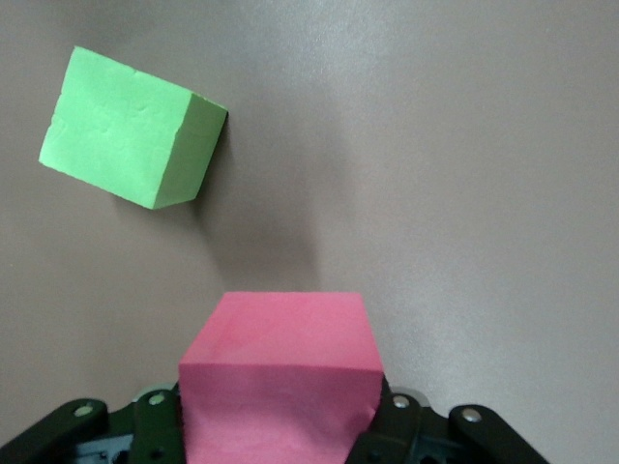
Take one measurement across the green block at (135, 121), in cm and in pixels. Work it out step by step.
Real size ≈ 5.9 cm
Edges: (108, 192), (153, 77)
Apparent size = √((153 − 108)² + (192 − 77)²) = 123 px
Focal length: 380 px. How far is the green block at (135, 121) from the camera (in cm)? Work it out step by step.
Distance from the camera = focal length × real size / apparent size = 380 × 5.9 / 123 = 18.2 cm
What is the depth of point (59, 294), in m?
0.259
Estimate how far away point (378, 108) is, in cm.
22.5
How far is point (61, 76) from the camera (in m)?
0.233
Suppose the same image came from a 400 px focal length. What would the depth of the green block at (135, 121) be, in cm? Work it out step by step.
Distance from the camera = focal length × real size / apparent size = 400 × 5.9 / 123 = 19.2 cm
